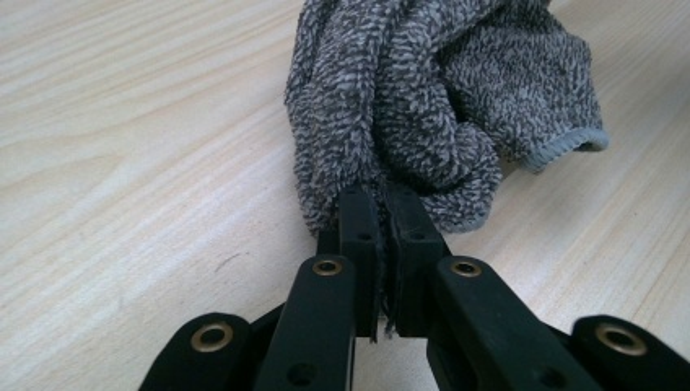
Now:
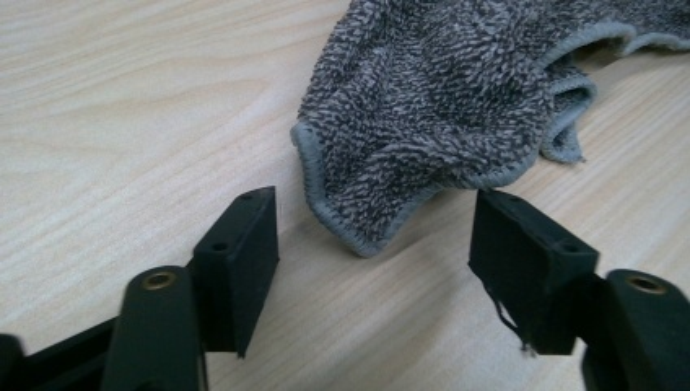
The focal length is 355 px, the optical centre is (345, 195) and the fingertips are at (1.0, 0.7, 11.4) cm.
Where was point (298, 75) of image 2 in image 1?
[156, 144]
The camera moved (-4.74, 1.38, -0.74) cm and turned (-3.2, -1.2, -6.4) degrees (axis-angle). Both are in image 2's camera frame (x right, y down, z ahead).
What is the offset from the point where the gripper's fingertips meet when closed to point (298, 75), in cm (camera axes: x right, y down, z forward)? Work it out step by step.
Same point in image 1: (156, 144)
Lens distortion: small
Corrected for the turn = (156, 144) rotated by (3.2, 1.2, 6.4) degrees = (171, 104)
Disparity in x = 171 - 298 = -127 px
Pixels from centre = 171 - 345 = -174 px
Depth = (focal length * move right - pixels from centre * move ahead) / disparity = (355 * (-4.74) - (-174) * (-0.74)) / (-127) = (-1682.7 - 128.76) / (-127) = -1811.46 / (-127) = 14.3 cm
Right of the camera = (x - centre x) * depth / focal length = (298 - 345) * 14.3 / 355 = -1.9 cm
Down from the camera = (y - centre y) * depth / focal length = (75 - 195) * 14.3 / 355 = -4.8 cm
Offset = (right, down, depth) - fingertips = (-1.9, -4.8, 14.3) - (1.0, 0.7, 11.4) = (-2.9, -5.5, 2.9) cm
If I closed now, would that point be between the fingertips? no
